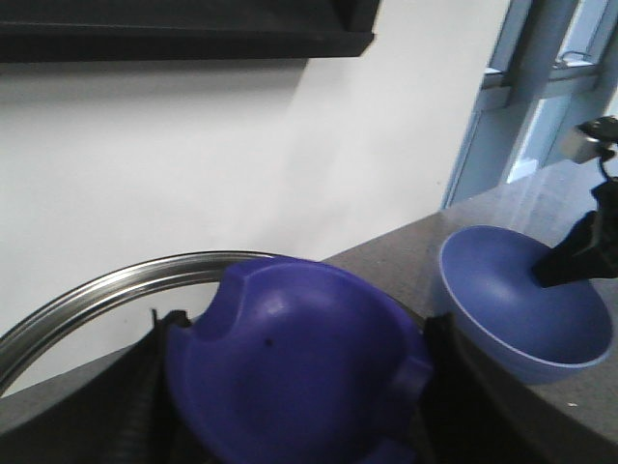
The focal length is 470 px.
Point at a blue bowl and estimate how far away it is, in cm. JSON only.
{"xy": [303, 367], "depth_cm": 11.2}
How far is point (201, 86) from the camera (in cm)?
41.5
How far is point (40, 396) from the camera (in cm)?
42.6
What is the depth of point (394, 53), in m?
0.575
